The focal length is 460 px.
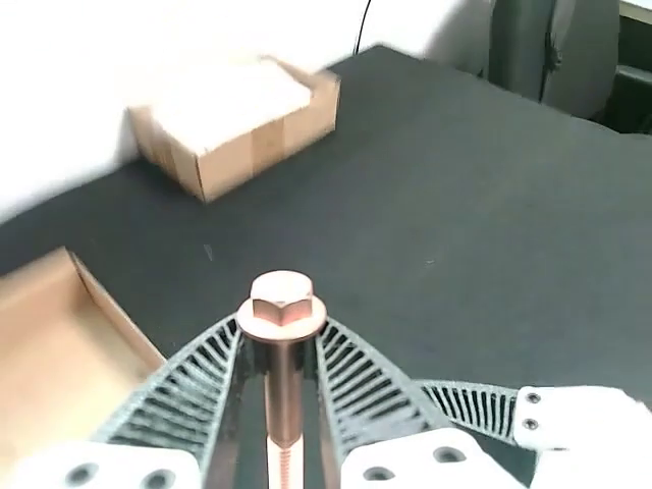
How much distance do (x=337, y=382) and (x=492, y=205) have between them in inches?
16.12

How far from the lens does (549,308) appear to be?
371mm

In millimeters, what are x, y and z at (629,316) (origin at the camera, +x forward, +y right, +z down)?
(371, 250, 62)

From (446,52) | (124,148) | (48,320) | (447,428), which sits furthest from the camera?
(446,52)

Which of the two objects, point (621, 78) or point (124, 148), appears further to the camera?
point (621, 78)

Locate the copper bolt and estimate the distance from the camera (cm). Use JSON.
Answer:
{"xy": [282, 309], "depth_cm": 11.0}

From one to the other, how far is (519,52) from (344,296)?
72.6 cm

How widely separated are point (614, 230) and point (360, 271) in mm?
261

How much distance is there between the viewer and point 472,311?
0.362 m

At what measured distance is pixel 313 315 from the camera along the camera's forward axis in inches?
4.54

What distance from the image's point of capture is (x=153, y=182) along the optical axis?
1.432 ft

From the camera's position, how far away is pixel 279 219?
41.9 centimetres

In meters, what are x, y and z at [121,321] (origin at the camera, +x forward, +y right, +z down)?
(0.287, -0.120, 0.051)

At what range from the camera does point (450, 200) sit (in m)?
0.464

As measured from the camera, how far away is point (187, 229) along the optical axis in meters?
0.396

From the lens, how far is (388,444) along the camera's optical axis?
7.7cm

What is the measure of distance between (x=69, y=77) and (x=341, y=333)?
402 mm
